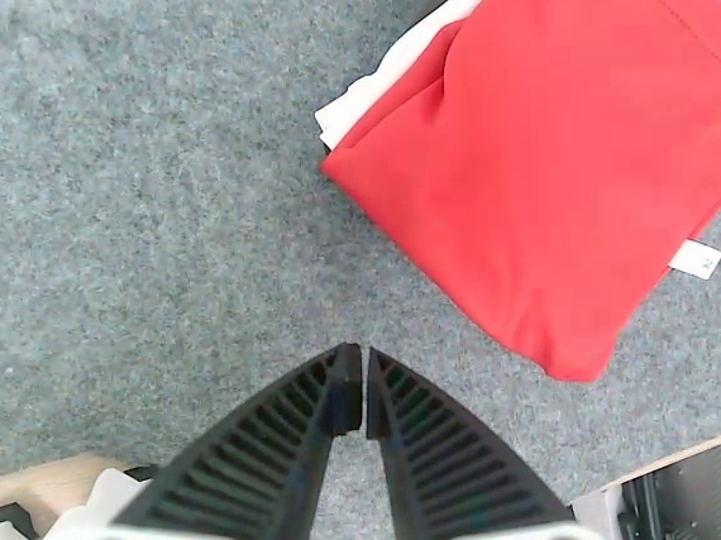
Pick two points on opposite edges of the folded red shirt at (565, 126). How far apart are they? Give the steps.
Real size ≈ 14.5 cm
Endpoints: (443, 4), (682, 243)
Size in the image = √((682 − 443)² + (243 − 4)²) = 338 px
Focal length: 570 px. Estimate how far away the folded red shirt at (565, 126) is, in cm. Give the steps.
Depth = focal length × real size / size in the image = 570 × 14.5 / 338 = 24.5 cm
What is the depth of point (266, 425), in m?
0.10
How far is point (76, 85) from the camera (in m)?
0.24
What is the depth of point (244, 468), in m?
0.09
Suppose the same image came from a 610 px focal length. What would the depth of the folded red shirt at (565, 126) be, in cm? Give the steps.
Depth = focal length × real size / size in the image = 610 × 14.5 / 338 = 26.2 cm
